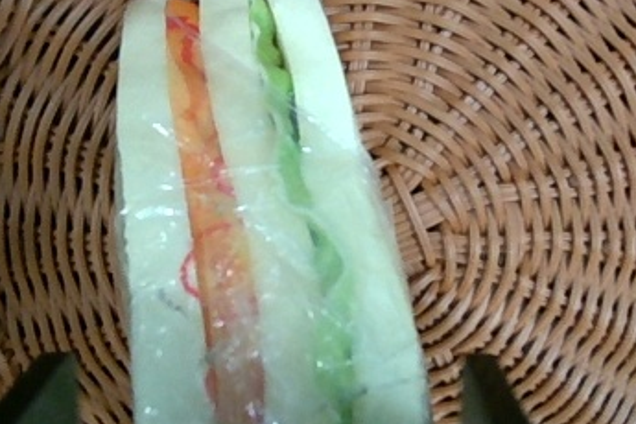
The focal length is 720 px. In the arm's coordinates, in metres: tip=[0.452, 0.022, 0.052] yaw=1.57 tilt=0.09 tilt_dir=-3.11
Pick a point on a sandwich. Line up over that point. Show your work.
Sandwich: pixel (268, 340)
Going straight down, the gripper lands at: (274, 373)
Offset right in the picture ≈ 0.002 m
Offset up in the picture ≈ 0.023 m
Picture right, in the arm's axes = (cos(yaw), sin(yaw)) = (cos(1.57), sin(1.57)) = (0.001, 1.000)
Picture up, in the arm's axes = (-sin(yaw), cos(yaw)) = (-1.000, 0.001)
Move = offset right * picture right + offset up * picture up = 0.002 * (0.001, 1.000) + 0.023 * (-1.000, 0.001) = (-0.023, 0.002) m
Goal = tip + move = (0.452, 0.022) + (-0.023, 0.002) = (0.429, 0.024) m
Length of the move = sqrt((-0.023)^2 + 0.002^2) = 0.023 m
Already lined up (within 0.02 m)? 0.023 >= 0.02, so no
